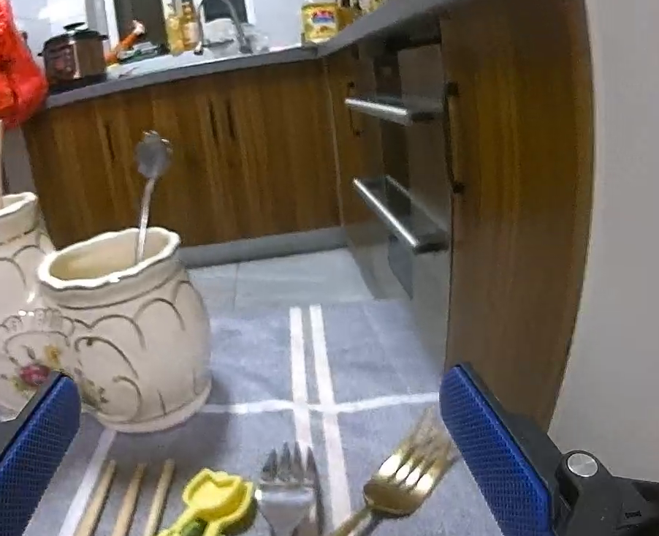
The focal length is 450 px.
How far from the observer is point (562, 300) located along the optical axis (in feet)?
1.253

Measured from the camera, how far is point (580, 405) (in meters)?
0.207

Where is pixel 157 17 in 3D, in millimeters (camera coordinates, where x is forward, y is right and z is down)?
(1902, -834, -1269)

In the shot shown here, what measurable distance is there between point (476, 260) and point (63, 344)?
0.505 m

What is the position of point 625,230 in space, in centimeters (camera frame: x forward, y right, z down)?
(16.4, 13.0, -1.4)

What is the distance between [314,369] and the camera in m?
0.274

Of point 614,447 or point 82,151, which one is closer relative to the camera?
point 614,447

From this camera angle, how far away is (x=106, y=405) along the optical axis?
0.209m

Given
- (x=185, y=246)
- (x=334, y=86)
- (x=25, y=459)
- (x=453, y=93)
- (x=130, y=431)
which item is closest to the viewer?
(x=25, y=459)

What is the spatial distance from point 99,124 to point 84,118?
7.0 cm

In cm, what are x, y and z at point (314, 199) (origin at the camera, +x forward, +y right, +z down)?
(170.3, -5.5, -25.8)

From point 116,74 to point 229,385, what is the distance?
1.964 m

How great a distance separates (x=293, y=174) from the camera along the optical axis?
165.1 centimetres

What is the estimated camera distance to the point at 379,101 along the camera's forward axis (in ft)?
3.056

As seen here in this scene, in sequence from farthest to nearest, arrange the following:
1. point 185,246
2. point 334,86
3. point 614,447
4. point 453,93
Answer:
point 185,246 > point 334,86 > point 453,93 > point 614,447

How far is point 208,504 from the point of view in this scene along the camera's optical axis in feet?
0.560

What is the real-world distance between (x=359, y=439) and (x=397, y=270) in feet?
2.697

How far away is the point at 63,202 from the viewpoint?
5.051 ft

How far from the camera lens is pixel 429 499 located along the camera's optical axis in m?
0.178

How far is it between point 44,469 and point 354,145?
1.284 meters

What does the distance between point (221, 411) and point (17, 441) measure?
0.179m

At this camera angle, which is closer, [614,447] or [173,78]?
[614,447]

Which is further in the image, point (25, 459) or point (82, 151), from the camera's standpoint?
point (82, 151)
